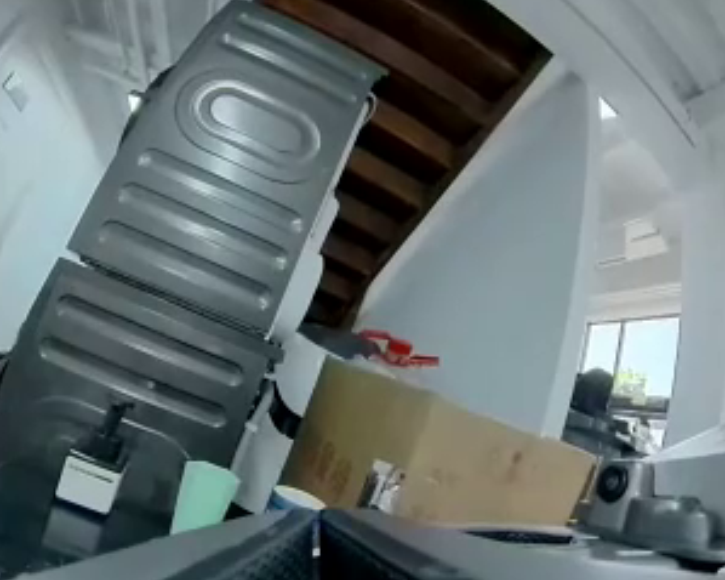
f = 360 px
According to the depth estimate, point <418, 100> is six feet from the camera.
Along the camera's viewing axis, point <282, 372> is five feet out.
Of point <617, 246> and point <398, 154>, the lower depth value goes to point <398, 154>.
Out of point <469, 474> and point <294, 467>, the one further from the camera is point <294, 467>.
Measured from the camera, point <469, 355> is five feet away.
